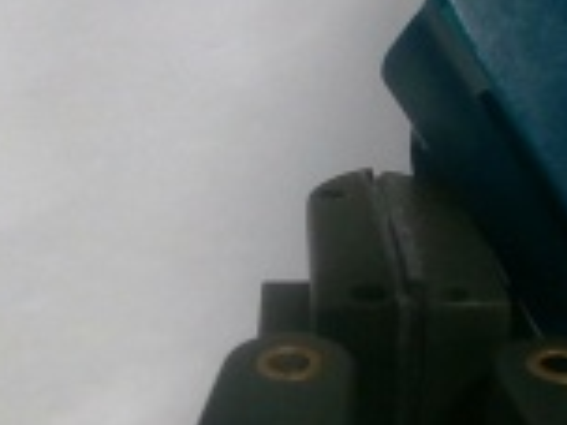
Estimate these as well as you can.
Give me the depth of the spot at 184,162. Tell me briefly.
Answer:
14cm.
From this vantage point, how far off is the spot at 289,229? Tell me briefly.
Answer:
I'd say 14cm.
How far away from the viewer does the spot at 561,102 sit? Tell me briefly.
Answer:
9cm from the camera.
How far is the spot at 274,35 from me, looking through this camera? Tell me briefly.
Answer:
Roughly 15cm from the viewpoint.
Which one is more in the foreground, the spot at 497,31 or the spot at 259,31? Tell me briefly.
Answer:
That's the spot at 497,31.
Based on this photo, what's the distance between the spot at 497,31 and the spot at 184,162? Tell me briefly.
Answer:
It's about 7cm.
